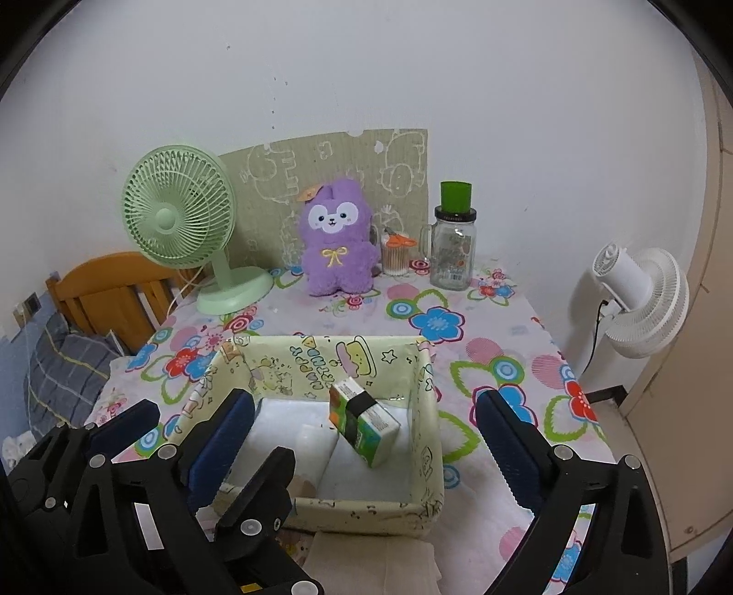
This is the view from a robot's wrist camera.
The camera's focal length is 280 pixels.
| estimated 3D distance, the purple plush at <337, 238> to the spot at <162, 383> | 37.2 cm. |
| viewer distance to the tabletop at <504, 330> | 38.1 cm. |
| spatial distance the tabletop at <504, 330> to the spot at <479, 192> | 30.8 cm. |
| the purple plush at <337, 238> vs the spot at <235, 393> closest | The spot at <235, 393>. |
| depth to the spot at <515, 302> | 43.8 cm. |
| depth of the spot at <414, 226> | 56.6 cm. |
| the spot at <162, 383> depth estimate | 33.8 cm. |
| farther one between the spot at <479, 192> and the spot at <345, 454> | The spot at <479, 192>. |
